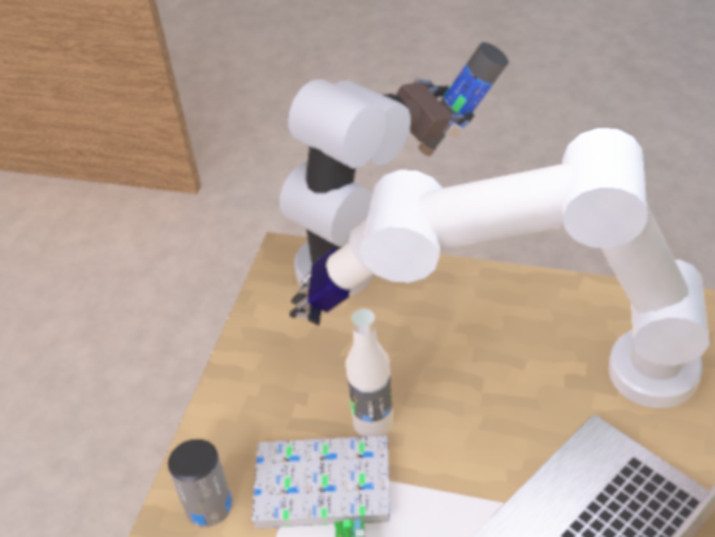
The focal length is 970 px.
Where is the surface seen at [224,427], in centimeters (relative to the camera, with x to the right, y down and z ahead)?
(-19.7, 23.5, 144.2)

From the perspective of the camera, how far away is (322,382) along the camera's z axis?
148.8 cm

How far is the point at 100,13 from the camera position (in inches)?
103.90

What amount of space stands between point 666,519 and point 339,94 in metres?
0.752

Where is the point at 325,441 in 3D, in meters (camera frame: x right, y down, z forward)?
(-0.046, 0.247, 1.385)

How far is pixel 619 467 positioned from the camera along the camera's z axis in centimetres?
132.7

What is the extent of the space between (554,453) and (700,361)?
0.270m

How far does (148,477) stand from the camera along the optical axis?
2.330 meters

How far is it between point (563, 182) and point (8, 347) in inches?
75.37

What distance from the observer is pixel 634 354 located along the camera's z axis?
55.35 inches

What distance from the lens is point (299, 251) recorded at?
5.392 ft

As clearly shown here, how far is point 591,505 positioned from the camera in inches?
50.75

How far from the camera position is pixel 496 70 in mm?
1645

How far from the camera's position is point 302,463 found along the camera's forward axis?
136.2 centimetres

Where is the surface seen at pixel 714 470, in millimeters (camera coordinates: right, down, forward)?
(497, 282, 1328)
